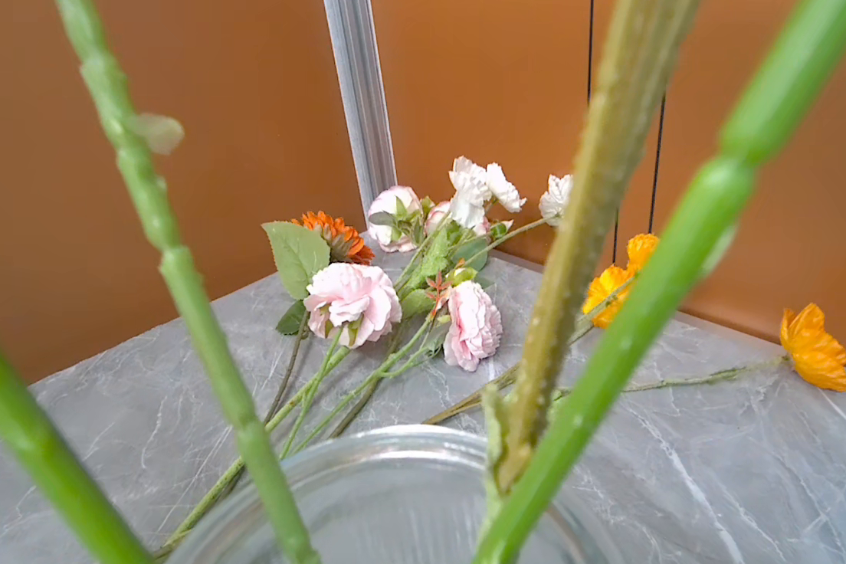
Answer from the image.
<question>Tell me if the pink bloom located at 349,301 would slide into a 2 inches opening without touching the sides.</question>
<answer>nope</answer>
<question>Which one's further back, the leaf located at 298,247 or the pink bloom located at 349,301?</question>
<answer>leaf</answer>
